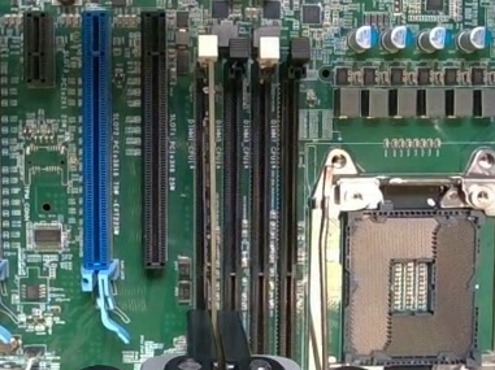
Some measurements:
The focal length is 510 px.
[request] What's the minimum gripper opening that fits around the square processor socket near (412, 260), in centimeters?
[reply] 4.9cm
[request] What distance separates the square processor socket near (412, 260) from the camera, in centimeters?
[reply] 19.1cm
